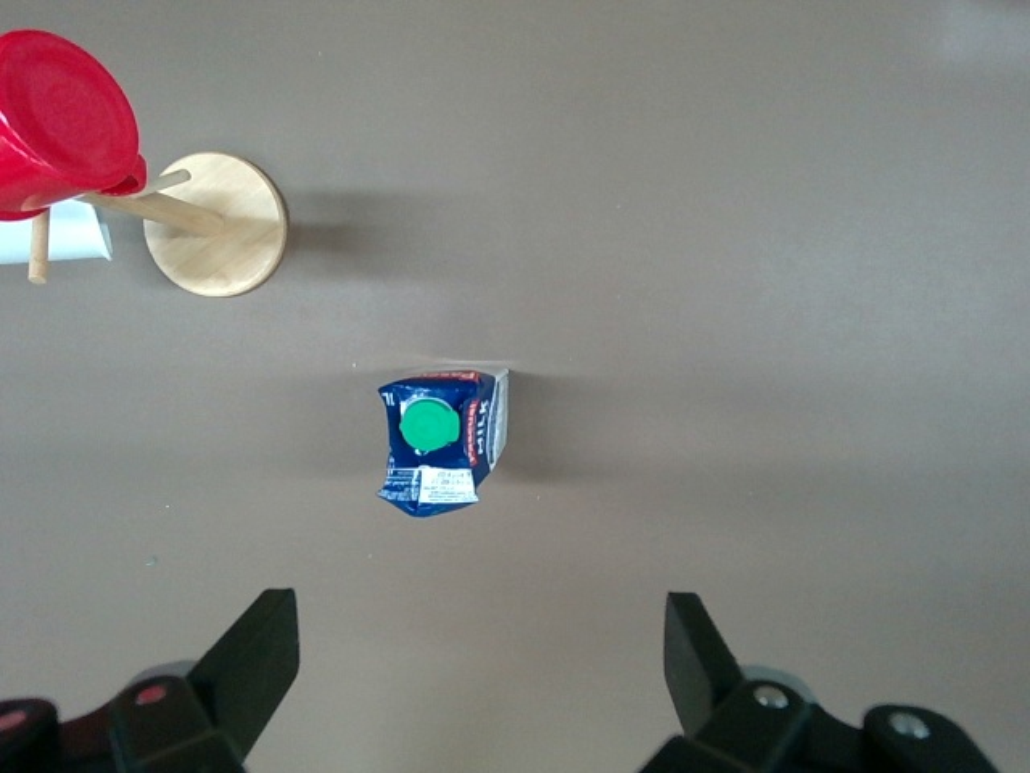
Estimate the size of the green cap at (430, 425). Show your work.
Actual size ≈ 3.1 cm
Endpoints: (401, 425), (459, 425)
Apparent size = 459 - 401 = 58 px
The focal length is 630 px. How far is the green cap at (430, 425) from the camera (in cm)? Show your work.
Depth = focal length * actual size / apparent size = 630 * 3.1 / 58 = 33.7 cm
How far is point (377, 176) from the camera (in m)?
0.545
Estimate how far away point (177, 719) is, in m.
0.098
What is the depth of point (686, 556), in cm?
58.4
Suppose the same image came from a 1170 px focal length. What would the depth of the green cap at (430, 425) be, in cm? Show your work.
Depth = focal length * actual size / apparent size = 1170 * 3.1 / 58 = 62.5 cm
